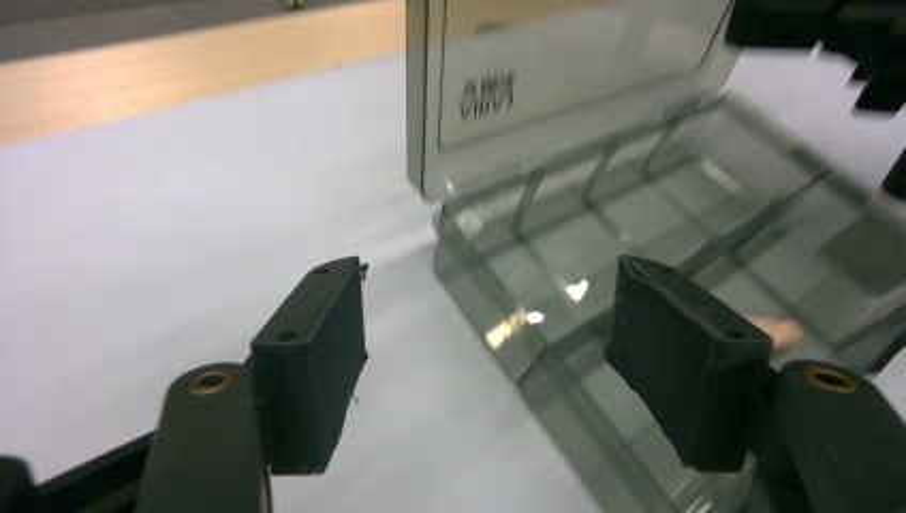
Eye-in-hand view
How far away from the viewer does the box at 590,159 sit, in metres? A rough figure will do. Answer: 0.21 metres
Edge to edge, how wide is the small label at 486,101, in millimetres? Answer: 16 millimetres
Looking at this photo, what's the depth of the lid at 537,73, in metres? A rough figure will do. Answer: 0.18 metres
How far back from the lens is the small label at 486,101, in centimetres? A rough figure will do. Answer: 17 centimetres
